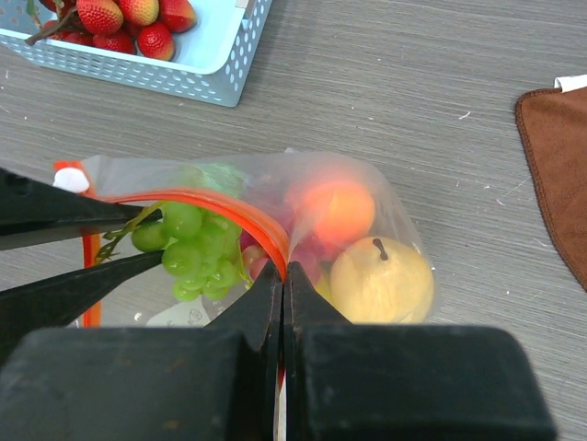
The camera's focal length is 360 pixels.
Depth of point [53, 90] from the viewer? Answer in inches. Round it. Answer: 17 in
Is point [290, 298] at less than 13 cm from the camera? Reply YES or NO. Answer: YES
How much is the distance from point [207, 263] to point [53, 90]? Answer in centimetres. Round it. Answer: 38 cm
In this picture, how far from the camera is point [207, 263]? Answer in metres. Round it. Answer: 0.19 m
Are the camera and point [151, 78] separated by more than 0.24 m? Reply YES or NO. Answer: YES
